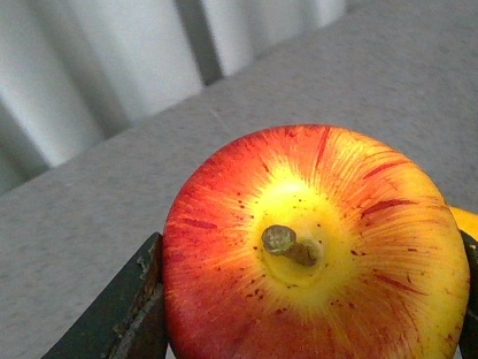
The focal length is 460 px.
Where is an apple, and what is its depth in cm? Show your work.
Pixel: (316, 265)
Opposite edges: (163, 268), (468, 268)
Size in pixels = 468 − 163 = 305 px
Actual size ≈ 5.5 cm
Distance from the camera = focal length × actual size ÷ size in pixels = 460 × 5.5 ÷ 305 = 8.3 cm
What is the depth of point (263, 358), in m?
0.075
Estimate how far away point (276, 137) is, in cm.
10.1
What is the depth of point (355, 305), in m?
0.078
